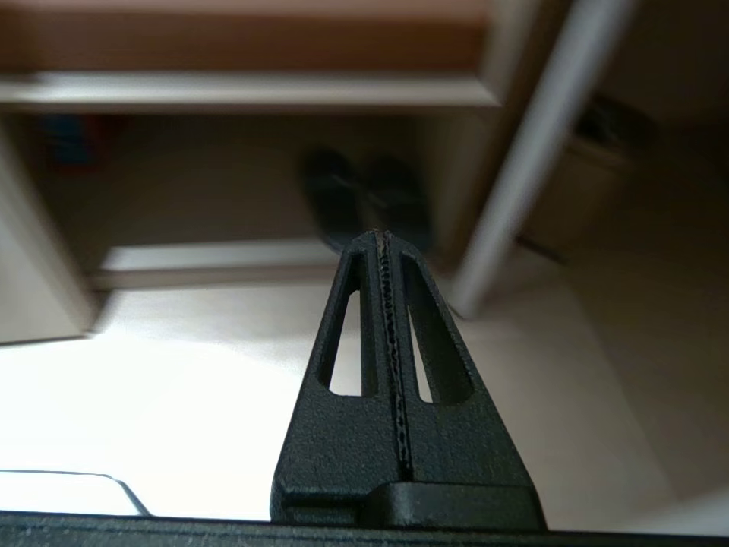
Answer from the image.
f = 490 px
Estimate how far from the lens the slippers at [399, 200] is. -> 39.1 inches
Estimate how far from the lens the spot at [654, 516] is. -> 31.7 inches
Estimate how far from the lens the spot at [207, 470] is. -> 29.5 inches
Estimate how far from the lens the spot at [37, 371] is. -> 31.4 inches
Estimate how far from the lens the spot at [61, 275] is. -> 28.6 inches
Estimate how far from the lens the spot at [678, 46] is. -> 50.5 inches
